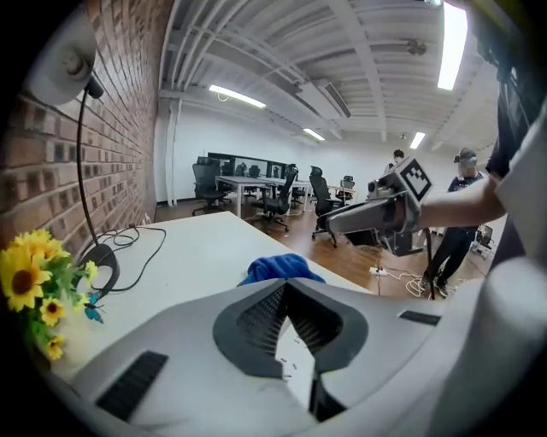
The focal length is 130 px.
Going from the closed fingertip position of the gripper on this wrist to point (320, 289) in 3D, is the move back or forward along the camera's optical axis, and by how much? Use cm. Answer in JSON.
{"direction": "back", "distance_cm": 2.5}

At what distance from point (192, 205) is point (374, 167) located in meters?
5.520

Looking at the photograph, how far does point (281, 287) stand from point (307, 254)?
1.678 meters

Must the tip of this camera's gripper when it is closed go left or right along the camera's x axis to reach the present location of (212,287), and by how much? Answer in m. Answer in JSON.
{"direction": "left", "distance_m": 0.148}

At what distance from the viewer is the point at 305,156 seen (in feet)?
17.007

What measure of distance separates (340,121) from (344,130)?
86.4 cm

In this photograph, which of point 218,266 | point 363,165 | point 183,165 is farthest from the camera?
point 363,165

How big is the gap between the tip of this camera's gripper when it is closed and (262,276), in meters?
0.135

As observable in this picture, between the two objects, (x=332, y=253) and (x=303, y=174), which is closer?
(x=332, y=253)

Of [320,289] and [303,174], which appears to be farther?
[303,174]

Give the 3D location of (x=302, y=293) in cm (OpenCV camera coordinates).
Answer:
(1.2, 5.7, 8.4)

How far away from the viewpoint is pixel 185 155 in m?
2.522

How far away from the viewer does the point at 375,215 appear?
0.528ft

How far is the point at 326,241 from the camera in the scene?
210.6cm

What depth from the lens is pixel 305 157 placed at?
5187 millimetres

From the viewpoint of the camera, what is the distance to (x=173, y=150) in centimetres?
223.2

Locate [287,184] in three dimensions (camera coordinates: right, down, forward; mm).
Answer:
(45, -448, 1966)

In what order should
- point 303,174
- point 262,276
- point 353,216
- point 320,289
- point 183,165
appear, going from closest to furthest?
point 320,289, point 353,216, point 262,276, point 183,165, point 303,174

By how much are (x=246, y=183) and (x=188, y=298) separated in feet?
6.964

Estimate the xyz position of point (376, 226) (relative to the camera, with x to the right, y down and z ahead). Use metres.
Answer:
(0.133, 0.019, 0.164)

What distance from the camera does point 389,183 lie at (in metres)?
0.177

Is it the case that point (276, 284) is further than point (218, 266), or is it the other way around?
point (218, 266)

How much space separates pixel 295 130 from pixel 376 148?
2.964 metres

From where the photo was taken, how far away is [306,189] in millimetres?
3691

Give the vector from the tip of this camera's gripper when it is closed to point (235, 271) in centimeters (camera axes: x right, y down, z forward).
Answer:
(-11.7, 7.6, 15.3)

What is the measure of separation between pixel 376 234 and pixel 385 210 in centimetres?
5.4

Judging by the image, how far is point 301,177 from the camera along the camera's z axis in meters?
4.955
